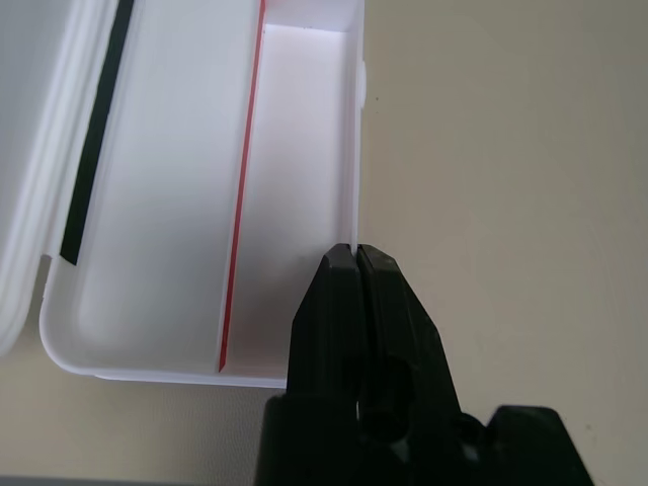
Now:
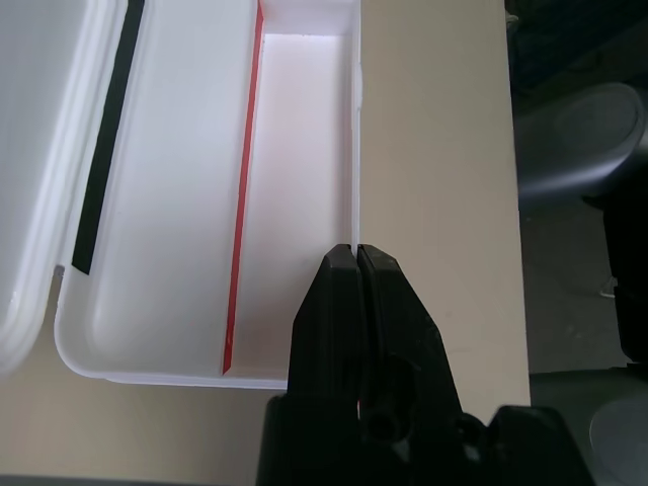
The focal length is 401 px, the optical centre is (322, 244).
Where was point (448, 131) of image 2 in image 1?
[633, 242]
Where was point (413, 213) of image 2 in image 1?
[567, 319]
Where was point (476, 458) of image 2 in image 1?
on the gripper
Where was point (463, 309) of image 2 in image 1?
[591, 451]
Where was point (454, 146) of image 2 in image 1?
[635, 262]
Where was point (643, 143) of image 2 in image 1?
out of view
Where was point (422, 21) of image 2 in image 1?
[642, 109]
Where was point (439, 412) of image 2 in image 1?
on the gripper
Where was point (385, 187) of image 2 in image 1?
[545, 279]
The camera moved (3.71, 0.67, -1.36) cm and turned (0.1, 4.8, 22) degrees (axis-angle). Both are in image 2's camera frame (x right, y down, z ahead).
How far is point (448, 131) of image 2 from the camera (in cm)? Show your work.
Match in image 1: (633, 242)
Lens distortion: small
Without the rotation = (633, 242) rotated by (-0.1, -4.8, -22) degrees = (562, 139)
Shift in x = 562 − 448 = 114 px
Pixels from centre = 562 − 322 = 240 px
Depth = (focal length × move right − pixels from centre × move ahead) / shift = (401 × 3.71 − 240 × (-1.36)) / 114 = (1487.71 − (-326.4)) / 114 = 1814.11 / 114 = 15.9 cm
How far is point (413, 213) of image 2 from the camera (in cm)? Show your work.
Match in image 1: (567, 319)
Lens distortion: small
Without the rotation = (567, 319) rotated by (-0.1, -4.8, -22) degrees = (533, 230)
Shift in x = 533 − 413 = 120 px
Pixels from centre = 533 − 322 = 211 px
Depth = (focal length × move right − pixels from centre × move ahead) / shift = (401 × 3.71 − 211 × (-1.36)) / 120 = (1487.71 − (-286.96)) / 120 = 1774.67 / 120 = 14.8 cm
